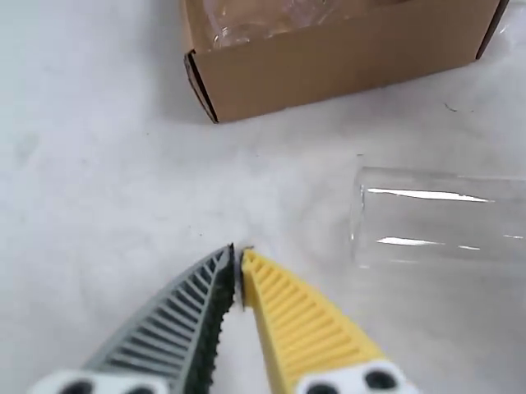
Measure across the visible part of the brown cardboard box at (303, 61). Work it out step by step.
Physical span ~ 15.5 cm
Opposite edges: (185, 61), (472, 61)
Span in the image = 472 - 185 = 287 px
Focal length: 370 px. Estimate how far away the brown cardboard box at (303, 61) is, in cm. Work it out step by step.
Depth = focal length * physical span / span in the image = 370 * 15.5 / 287 = 20.0 cm
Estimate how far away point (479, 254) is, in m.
0.16
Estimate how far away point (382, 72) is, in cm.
20.3
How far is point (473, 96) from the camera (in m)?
0.19
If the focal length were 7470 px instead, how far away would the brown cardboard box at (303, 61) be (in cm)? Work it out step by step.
Depth = focal length * physical span / span in the image = 7470 * 15.5 / 287 = 403.4 cm
